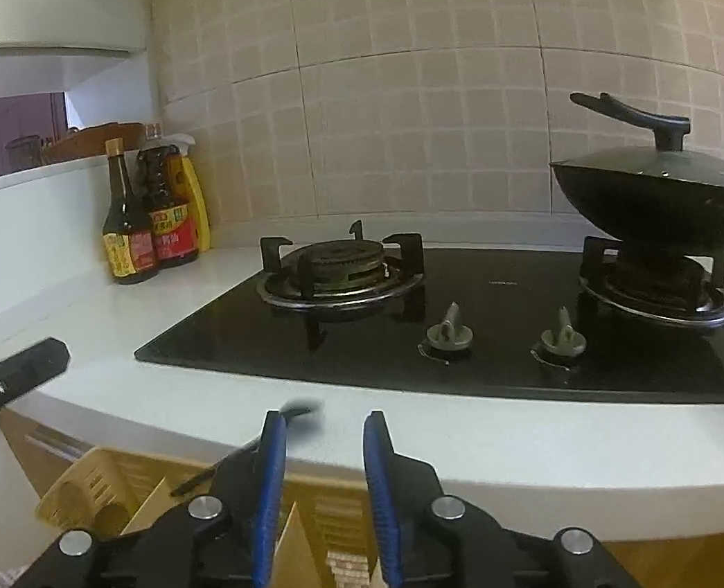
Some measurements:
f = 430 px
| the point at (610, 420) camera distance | 25 cm |
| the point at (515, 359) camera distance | 34 cm |
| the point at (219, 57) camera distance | 78 cm |
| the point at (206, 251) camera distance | 90 cm |
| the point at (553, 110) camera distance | 65 cm |
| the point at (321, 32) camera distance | 71 cm |
